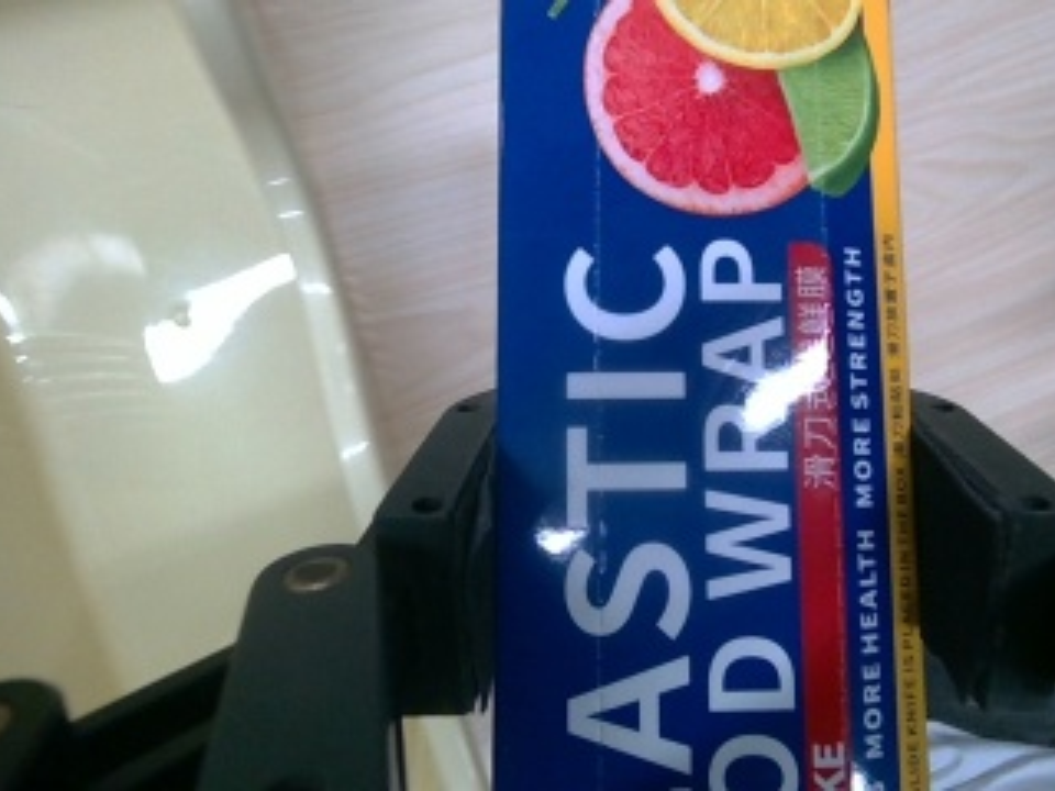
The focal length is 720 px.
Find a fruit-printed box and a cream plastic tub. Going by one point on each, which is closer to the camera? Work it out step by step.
Fruit-printed box: at (710, 641), depth ~ 8.4 cm
Cream plastic tub: at (150, 453), depth ~ 31.1 cm
Comparison: 8.4 < 31.1
Closer: fruit-printed box
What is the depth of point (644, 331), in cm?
8.8
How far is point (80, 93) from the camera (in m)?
0.30
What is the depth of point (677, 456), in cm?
8.6
